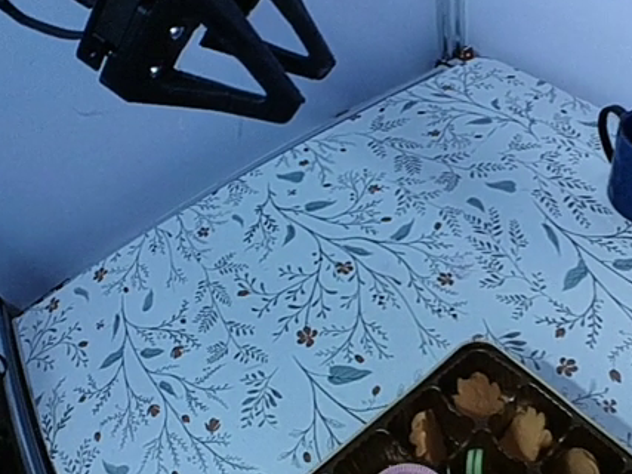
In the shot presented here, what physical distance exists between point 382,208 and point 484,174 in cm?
11.5

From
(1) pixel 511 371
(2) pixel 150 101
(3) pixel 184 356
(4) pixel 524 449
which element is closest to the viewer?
(2) pixel 150 101

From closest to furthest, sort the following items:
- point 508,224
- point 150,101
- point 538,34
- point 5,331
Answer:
point 150,101, point 508,224, point 5,331, point 538,34

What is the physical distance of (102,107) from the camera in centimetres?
50.9

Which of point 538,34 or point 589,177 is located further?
point 538,34

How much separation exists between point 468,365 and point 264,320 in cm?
18.4

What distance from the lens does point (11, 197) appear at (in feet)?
1.625

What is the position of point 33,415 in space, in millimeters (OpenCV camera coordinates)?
(-269, 160, 404)

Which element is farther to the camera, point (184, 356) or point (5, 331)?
point (5, 331)

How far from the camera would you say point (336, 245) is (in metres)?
0.471

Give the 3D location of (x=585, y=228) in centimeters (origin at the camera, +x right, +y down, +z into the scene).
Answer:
(24.9, -1.0, 42.3)

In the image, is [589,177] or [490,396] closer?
[490,396]

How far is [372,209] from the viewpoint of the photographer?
19.44 inches

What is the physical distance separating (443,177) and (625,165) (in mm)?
187

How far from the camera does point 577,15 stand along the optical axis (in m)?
0.519

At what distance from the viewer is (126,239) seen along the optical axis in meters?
0.612

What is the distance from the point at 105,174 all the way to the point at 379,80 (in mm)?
397

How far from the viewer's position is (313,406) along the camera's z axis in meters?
0.361

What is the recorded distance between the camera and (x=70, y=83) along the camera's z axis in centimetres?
47.4

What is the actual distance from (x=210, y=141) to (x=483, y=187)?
331 millimetres

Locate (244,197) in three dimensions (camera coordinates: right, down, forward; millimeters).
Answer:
(-77, -42, 545)

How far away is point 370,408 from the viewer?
351mm

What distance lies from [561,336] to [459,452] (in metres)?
0.145
